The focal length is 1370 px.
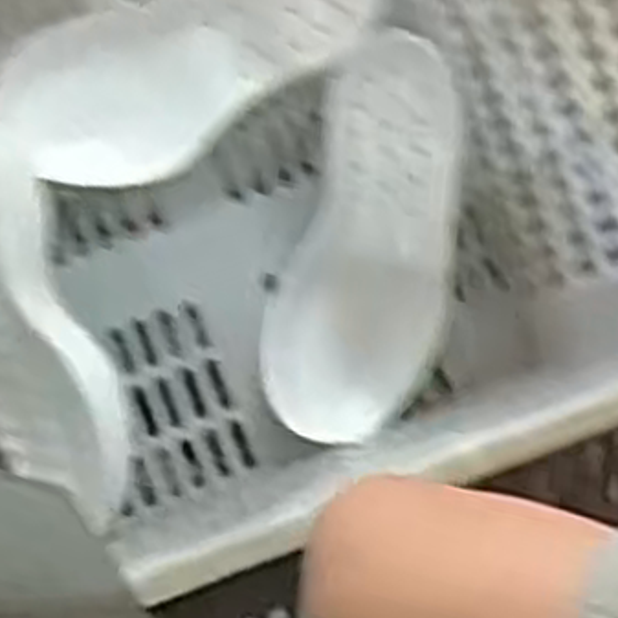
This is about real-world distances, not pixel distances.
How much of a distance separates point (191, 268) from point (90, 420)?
173mm

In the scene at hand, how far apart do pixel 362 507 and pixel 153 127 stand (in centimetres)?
57.7

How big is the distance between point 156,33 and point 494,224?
0.30 metres

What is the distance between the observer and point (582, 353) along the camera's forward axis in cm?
100.2

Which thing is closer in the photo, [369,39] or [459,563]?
[459,563]

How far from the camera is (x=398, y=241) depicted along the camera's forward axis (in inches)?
42.03

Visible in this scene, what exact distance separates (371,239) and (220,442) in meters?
0.20

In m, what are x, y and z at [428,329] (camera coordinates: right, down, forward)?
(0.093, 0.016, 1.069)

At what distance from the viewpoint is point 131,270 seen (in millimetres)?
1095

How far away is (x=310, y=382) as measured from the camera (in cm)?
104.7

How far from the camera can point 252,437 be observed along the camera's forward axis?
1.07m

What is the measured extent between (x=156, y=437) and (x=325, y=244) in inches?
7.72

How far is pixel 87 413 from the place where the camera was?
0.98 m

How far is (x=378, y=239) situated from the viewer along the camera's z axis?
1.06 meters

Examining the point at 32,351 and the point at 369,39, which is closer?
the point at 32,351

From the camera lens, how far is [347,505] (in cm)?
55.8

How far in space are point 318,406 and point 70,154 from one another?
0.26 metres

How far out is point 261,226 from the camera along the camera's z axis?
3.649 feet

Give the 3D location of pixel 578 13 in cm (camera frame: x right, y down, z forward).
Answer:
(16.7, -18.2, 86.2)

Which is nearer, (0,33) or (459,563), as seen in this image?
(459,563)

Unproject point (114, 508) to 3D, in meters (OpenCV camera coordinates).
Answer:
(-0.145, 0.149, 1.023)

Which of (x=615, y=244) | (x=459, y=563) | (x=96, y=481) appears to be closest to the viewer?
(x=459, y=563)

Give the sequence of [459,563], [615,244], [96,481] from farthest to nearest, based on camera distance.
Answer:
[96,481], [615,244], [459,563]
